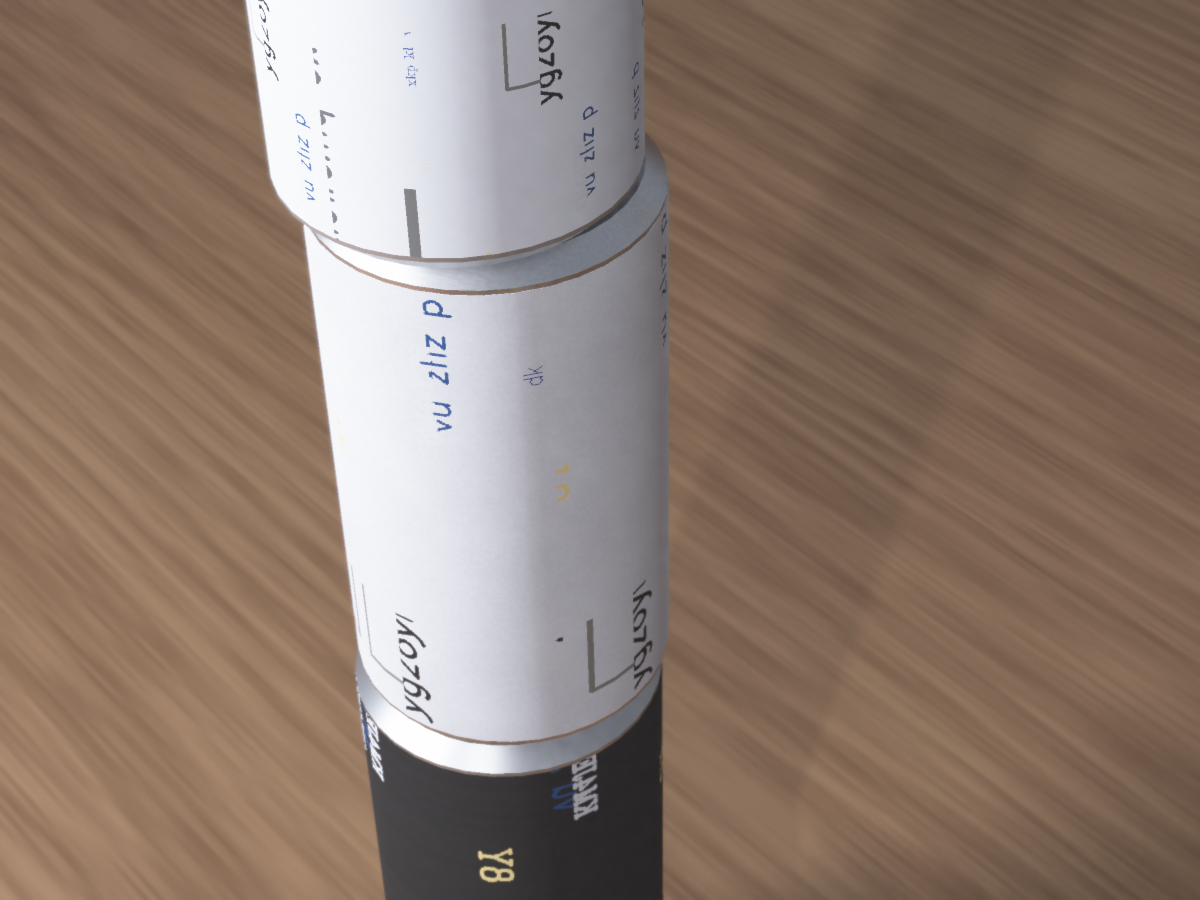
depth to the can seen at (506, 472): 40.4 cm
the spot at (670, 870) or the spot at (582, 178) farther away: the spot at (670, 870)
farther one between the spot at (381, 844) and the spot at (327, 853): the spot at (327, 853)
